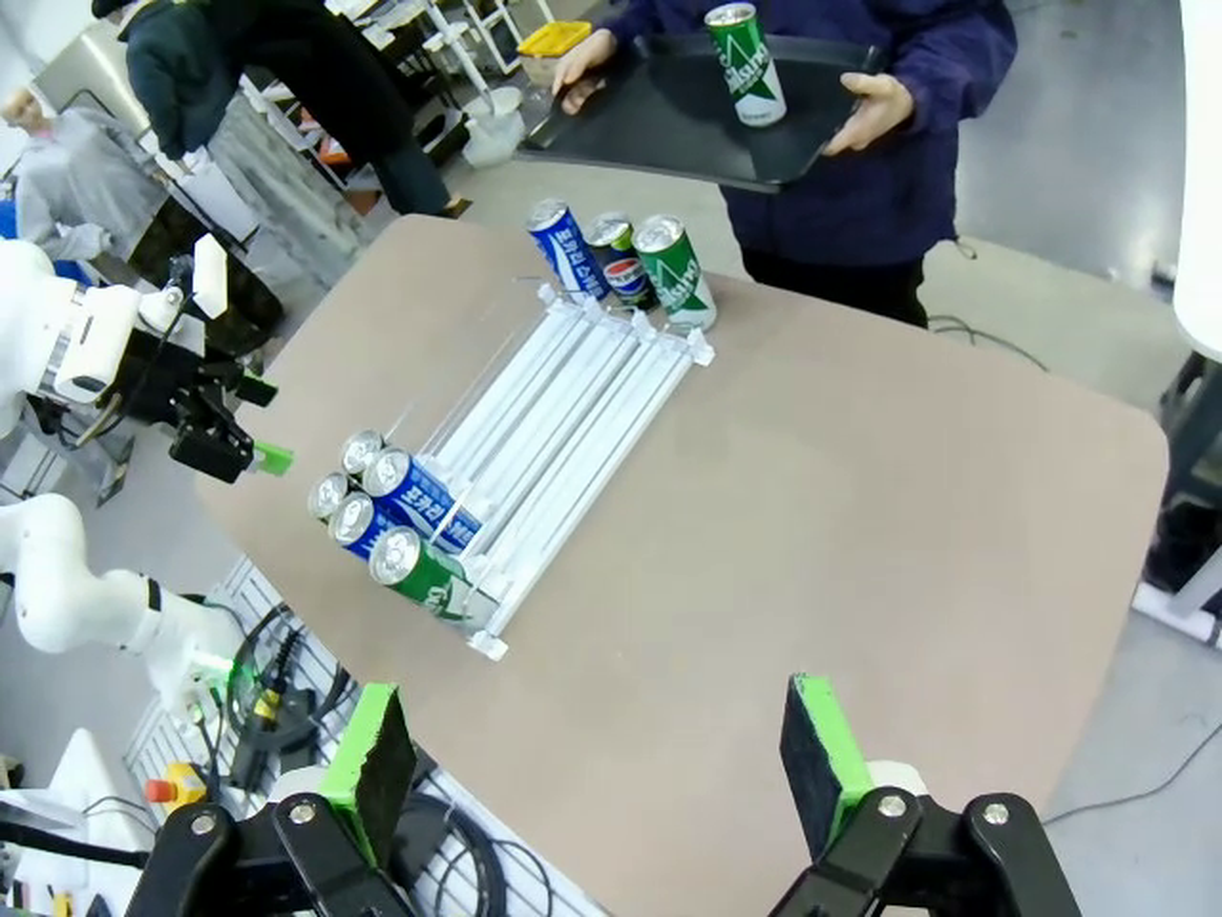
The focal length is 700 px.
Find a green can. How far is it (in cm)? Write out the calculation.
Position in the image: (405, 564)
Endpoints: (420, 602), (447, 554)
Size in the image = √((447 − 420)² + (602 − 554)²) = 55 px
True size ≈ 4.7 cm
Distance = focal length × true size / size in the image = 700 × 4.7 / 55 = 59.8 cm
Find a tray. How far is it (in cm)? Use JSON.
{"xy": [663, 115], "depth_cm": 69.3}
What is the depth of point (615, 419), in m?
0.710
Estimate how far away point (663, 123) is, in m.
0.687
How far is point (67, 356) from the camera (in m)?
0.359
